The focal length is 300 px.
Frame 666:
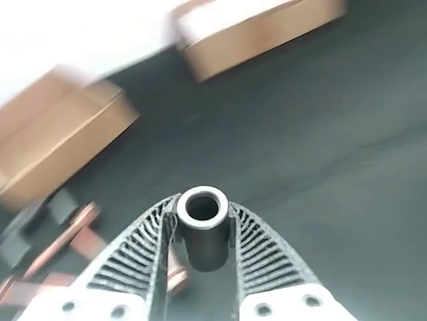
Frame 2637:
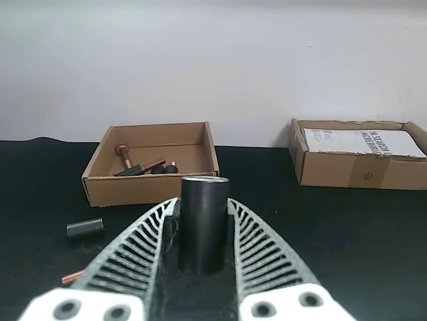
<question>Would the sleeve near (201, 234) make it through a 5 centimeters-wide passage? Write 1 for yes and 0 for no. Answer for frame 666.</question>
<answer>1</answer>
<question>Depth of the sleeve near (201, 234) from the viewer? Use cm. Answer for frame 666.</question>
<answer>Roughly 11.4 centimeters.</answer>
